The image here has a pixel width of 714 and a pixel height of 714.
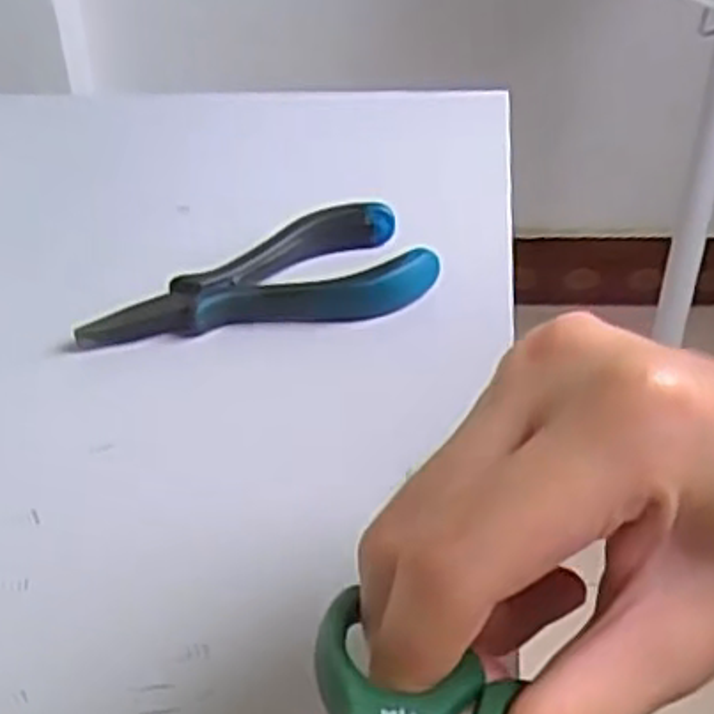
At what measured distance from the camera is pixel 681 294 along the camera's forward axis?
153.5 cm

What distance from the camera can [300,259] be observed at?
0.383m

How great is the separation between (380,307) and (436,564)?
0.649 feet

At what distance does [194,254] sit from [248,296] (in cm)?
29.0

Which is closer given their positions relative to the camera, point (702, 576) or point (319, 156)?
point (702, 576)

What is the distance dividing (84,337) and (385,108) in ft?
0.771

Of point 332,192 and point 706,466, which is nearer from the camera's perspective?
point 706,466

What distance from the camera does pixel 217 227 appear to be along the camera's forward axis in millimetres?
612

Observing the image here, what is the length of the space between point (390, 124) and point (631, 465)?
392 millimetres

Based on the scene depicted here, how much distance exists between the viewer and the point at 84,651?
24.7cm

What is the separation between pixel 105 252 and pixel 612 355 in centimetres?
49.6

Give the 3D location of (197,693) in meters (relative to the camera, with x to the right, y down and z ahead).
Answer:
(-0.037, 0.078, 0.236)

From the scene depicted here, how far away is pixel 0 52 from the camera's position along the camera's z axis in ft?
5.062

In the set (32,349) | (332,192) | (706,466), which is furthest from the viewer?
(32,349)

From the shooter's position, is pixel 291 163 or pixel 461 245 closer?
pixel 291 163

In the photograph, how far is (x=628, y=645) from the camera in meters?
0.178

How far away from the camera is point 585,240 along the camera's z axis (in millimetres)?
1773

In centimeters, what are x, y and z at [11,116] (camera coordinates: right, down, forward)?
(-18.1, -12.6, 54.0)

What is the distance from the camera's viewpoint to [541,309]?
183.7 centimetres

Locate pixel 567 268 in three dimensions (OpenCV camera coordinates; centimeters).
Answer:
(36.1, -15.1, 180.8)

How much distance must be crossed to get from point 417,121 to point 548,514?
39.4 centimetres

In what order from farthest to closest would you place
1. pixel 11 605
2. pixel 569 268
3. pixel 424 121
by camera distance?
pixel 569 268
pixel 424 121
pixel 11 605

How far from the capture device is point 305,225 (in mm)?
382
